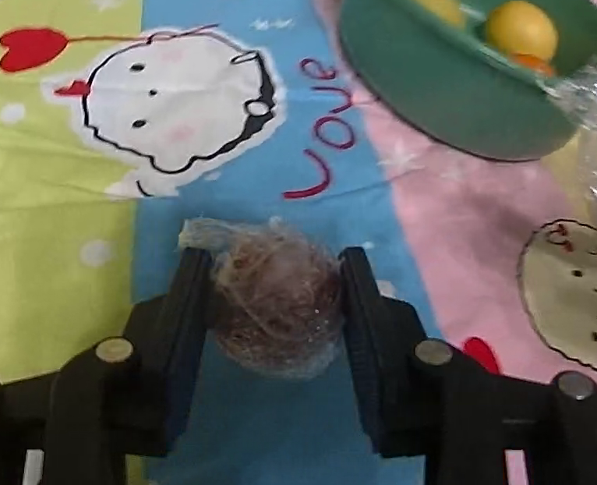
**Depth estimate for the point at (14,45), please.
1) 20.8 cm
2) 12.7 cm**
1

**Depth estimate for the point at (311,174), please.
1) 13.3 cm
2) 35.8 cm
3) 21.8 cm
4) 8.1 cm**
3

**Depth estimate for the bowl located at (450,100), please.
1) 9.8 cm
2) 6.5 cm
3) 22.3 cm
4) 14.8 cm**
3

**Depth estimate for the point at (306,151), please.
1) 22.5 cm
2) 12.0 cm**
1

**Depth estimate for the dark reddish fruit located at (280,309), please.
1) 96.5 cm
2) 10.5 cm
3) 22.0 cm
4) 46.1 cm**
2

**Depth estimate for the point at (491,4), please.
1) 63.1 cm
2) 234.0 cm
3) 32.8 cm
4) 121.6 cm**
3

